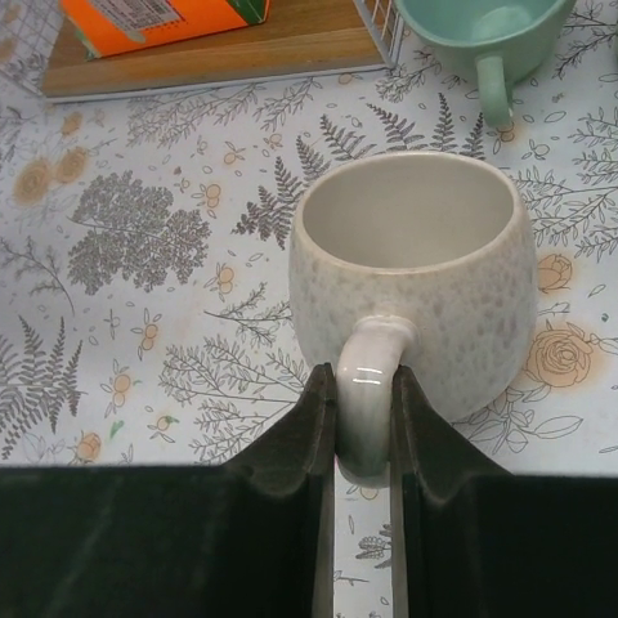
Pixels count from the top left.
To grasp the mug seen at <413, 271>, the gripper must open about 0.085 m.
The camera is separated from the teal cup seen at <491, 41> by 0.206 m.
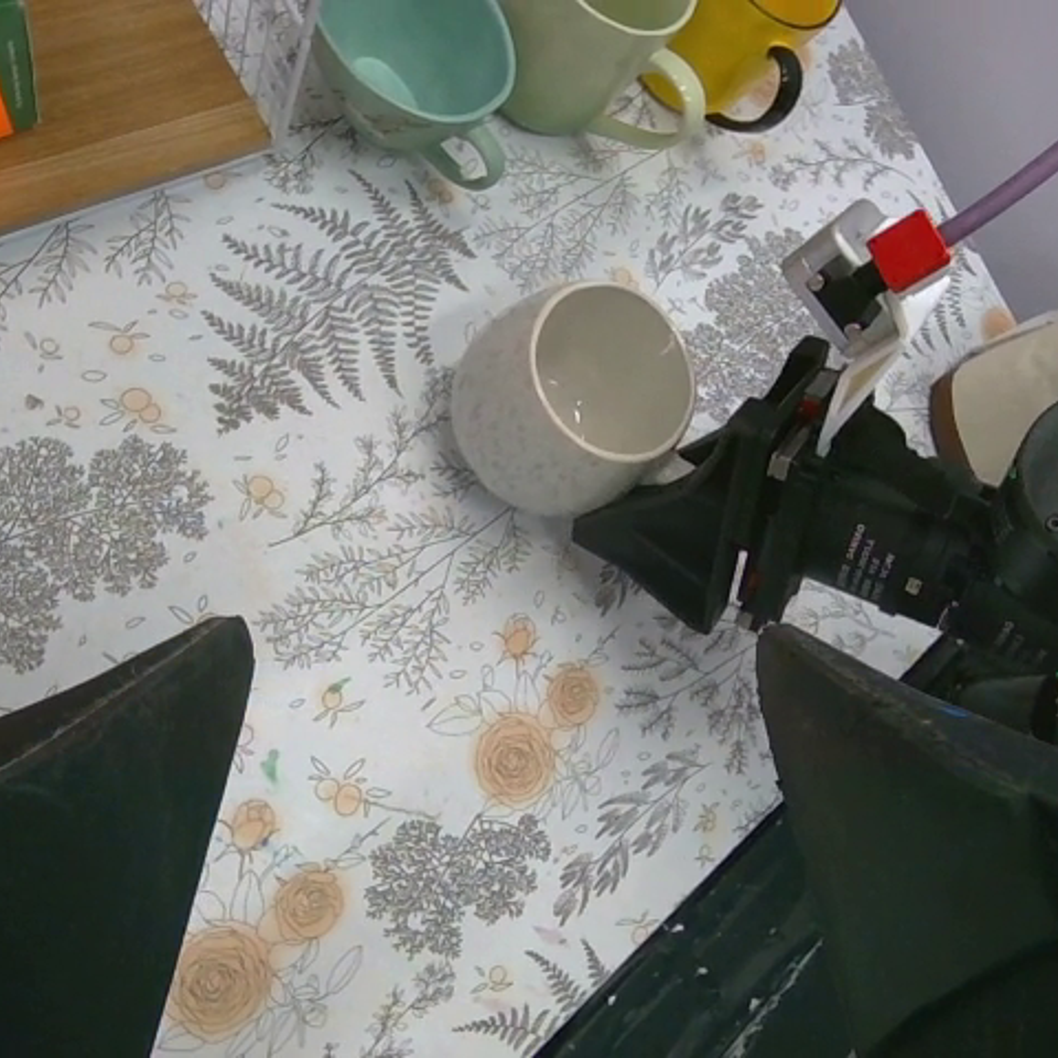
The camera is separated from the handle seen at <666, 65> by 0.399 m.
